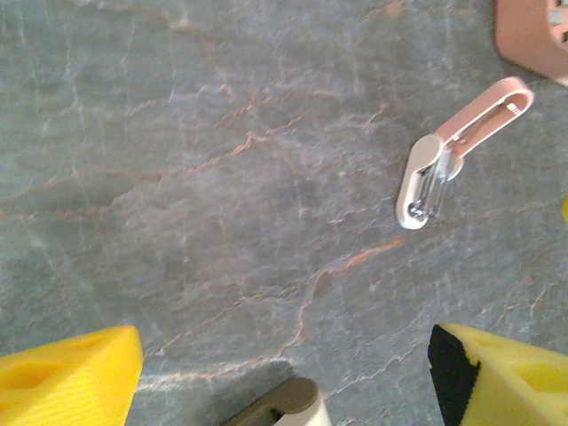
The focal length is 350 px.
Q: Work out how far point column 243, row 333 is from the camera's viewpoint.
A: 19.5cm
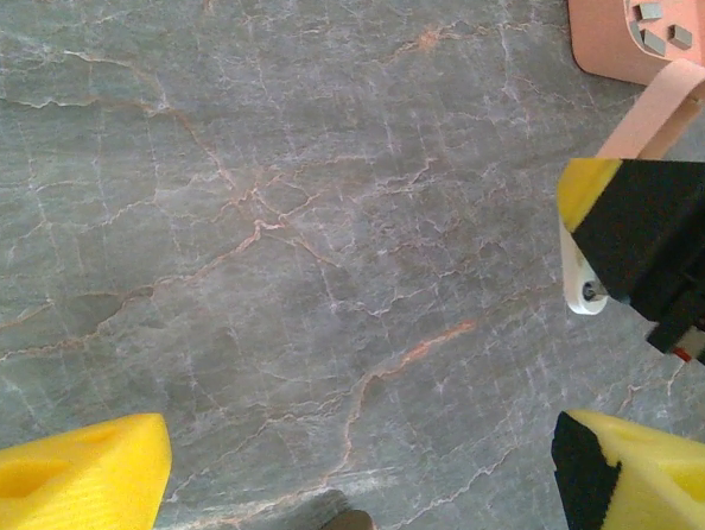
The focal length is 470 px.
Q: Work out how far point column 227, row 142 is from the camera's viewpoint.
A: 21.5cm
